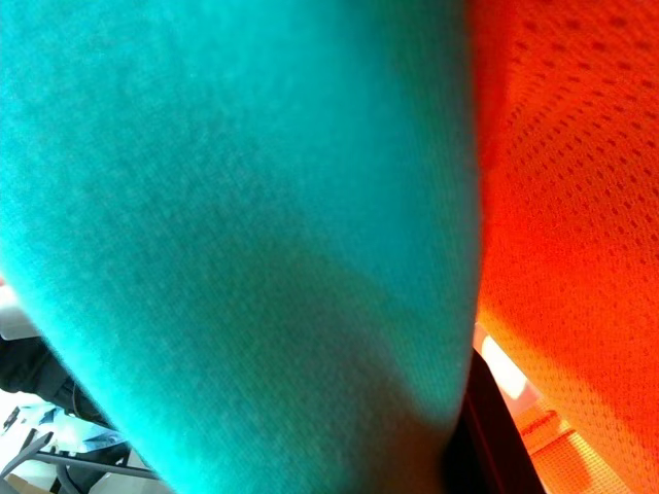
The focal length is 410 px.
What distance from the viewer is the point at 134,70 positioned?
4.6 cm

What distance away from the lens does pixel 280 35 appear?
0.154 feet

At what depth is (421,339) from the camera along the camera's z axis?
6.0 centimetres

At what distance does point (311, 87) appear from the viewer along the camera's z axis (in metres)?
0.050

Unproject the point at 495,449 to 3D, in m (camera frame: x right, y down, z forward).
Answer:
(0.025, 0.030, 0.059)

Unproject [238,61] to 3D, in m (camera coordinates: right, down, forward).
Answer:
(-0.010, -0.022, 0.048)

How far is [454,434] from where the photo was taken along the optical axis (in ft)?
0.206

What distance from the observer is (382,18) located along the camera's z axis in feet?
0.157

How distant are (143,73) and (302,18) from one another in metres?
0.019

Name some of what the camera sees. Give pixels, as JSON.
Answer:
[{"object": "teal strap", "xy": [238, 237]}]

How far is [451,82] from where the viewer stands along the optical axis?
55mm

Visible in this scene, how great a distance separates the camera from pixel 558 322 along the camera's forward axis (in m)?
0.109

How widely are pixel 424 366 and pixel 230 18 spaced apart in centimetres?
5.3
